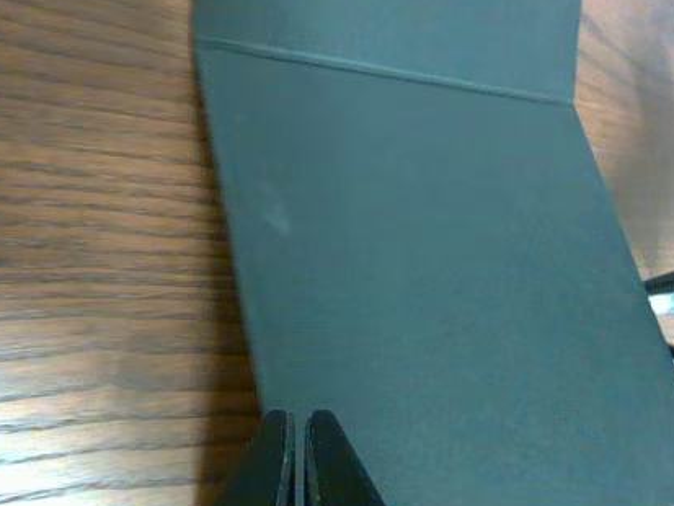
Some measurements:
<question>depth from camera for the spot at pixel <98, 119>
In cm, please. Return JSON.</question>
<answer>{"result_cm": 14.7}</answer>
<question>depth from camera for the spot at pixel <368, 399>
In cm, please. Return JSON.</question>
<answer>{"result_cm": 15.6}</answer>
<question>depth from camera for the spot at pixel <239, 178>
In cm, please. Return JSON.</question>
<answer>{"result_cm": 16.5}</answer>
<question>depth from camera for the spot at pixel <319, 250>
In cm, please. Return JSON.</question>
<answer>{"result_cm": 16.8}</answer>
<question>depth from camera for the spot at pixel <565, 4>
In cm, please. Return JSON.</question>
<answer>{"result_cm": 27.0}</answer>
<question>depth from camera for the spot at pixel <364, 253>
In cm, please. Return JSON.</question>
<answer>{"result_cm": 17.5}</answer>
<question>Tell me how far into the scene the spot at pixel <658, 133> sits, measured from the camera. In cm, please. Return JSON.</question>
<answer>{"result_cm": 34.5}</answer>
